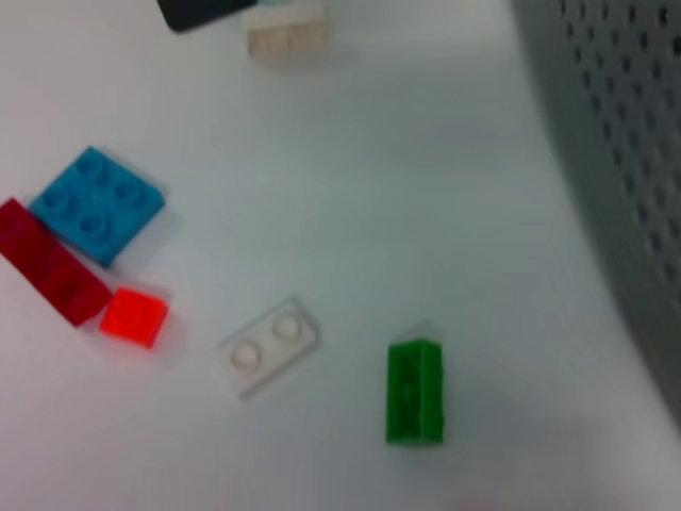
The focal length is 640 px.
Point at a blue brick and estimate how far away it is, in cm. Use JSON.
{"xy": [98, 204], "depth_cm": 21.6}
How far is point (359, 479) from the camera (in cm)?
20.1
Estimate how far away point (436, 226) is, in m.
0.236
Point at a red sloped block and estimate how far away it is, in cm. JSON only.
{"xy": [75, 292], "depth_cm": 20.5}
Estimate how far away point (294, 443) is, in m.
0.203
